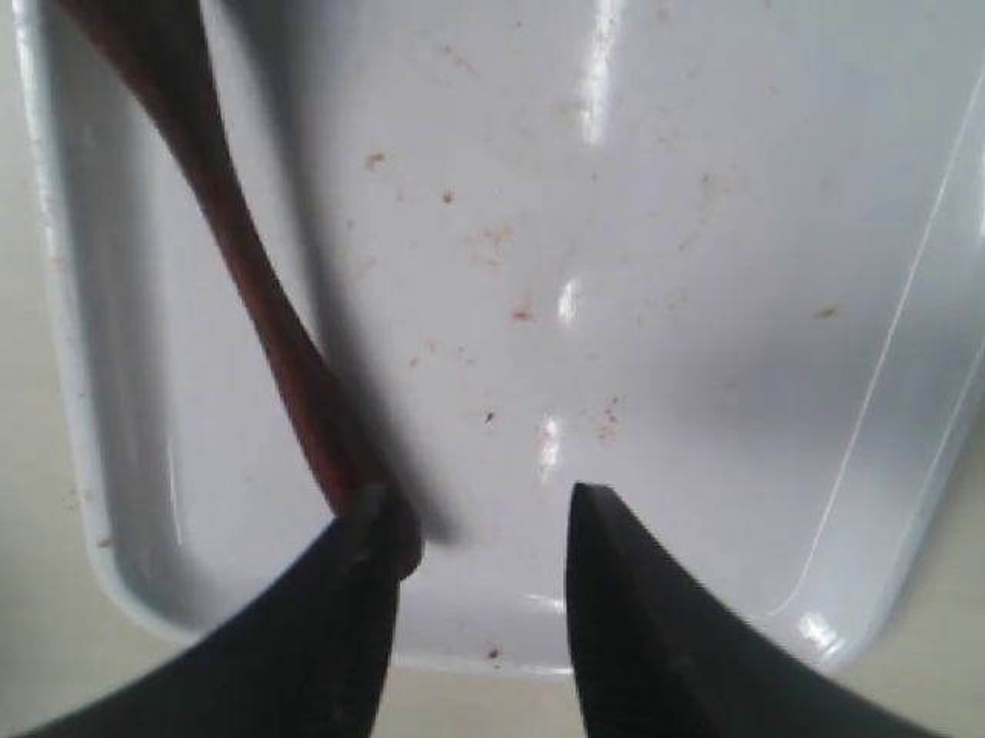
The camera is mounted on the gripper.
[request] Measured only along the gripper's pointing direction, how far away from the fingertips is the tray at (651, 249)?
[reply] About 48 mm
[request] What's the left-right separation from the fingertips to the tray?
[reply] Right 34 mm
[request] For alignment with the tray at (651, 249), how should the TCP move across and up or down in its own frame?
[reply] Right 34 mm, up 35 mm
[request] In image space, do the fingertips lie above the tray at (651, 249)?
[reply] No
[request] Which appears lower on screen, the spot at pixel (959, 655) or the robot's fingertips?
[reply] The spot at pixel (959, 655)
